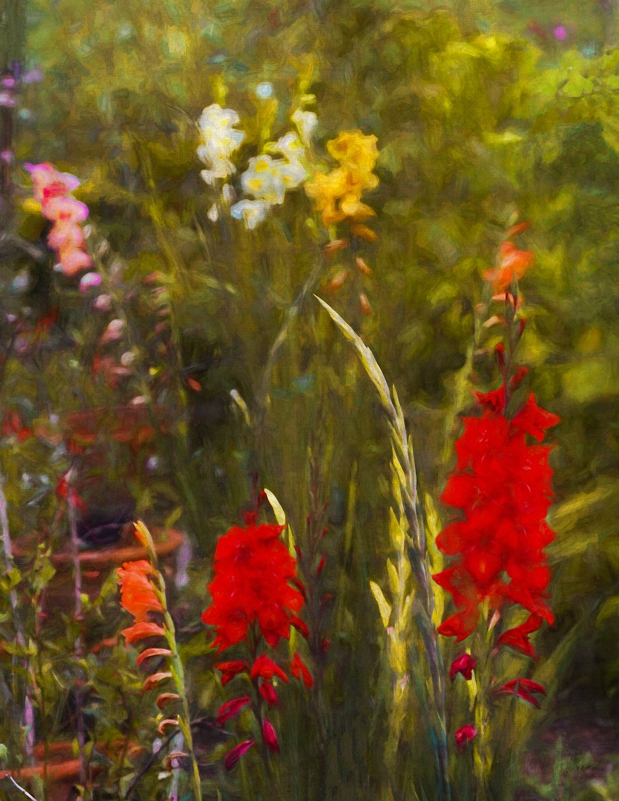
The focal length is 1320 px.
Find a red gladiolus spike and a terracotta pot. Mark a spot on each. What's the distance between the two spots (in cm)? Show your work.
Red gladiolus spike: pixel (253, 585), depth ≈ 187.9 cm
Terracotta pot: pixel (100, 564), depth ≈ 262.8 cm
Offset across the image ≈ 34.2 cm
Depth offset = 262.8 − 187.9 = 74.9 cm
Straight-line distance = √(offset across the image² + depth offset²) = √(34.2² + 74.9²) = 82.3 cm
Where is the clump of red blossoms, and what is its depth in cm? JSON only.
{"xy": [499, 519], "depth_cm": 181.4}
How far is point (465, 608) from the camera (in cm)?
185.7
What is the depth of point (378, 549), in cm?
225.3
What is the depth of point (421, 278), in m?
2.681
